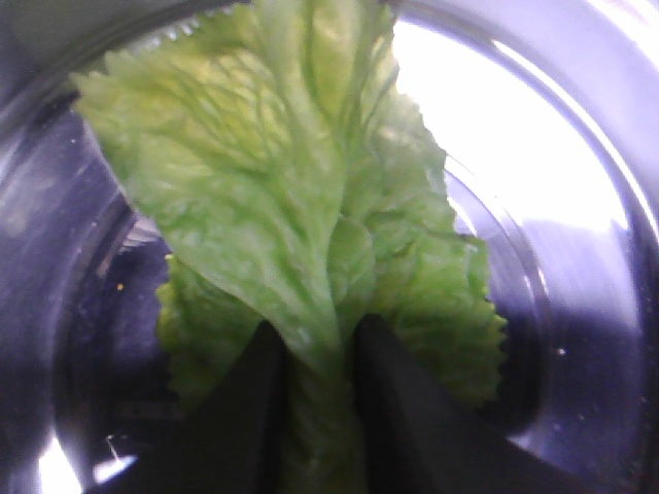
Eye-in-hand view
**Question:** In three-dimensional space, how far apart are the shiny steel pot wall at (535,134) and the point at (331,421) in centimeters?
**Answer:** 8

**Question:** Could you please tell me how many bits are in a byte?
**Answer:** Eight bits

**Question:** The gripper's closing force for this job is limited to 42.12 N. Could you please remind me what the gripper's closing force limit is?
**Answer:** 42.12 N

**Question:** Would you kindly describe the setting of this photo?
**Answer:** Inside a shiny, round metal container

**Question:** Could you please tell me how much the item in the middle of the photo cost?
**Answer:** I can't tell its price from the photo.

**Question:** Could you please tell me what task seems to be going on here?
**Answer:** Handling leafy greens with a gripper

